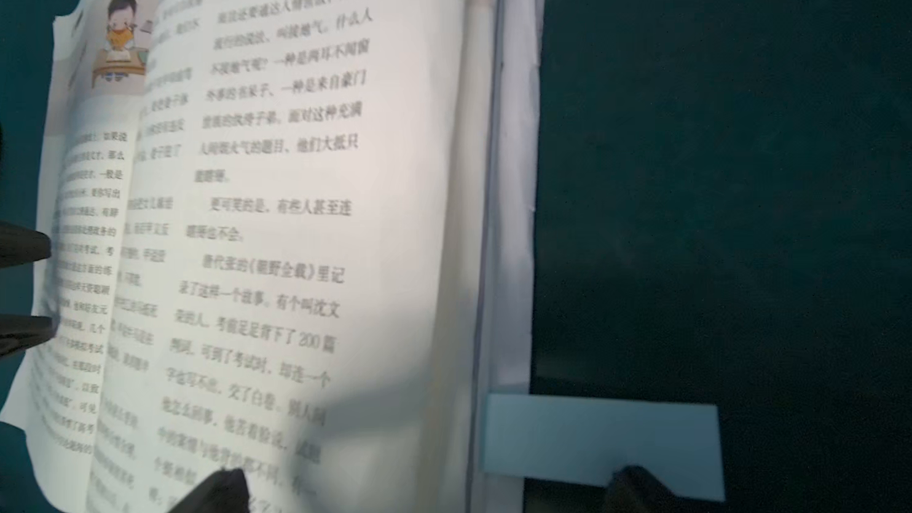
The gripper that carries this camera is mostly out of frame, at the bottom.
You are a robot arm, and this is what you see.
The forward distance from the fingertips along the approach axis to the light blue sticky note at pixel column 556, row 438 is 15 mm.
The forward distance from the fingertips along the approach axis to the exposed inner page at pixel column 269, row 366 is 33 mm.
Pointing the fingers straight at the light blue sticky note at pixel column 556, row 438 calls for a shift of 35 mm to the right and 3 mm up.
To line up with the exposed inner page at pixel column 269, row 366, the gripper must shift left.
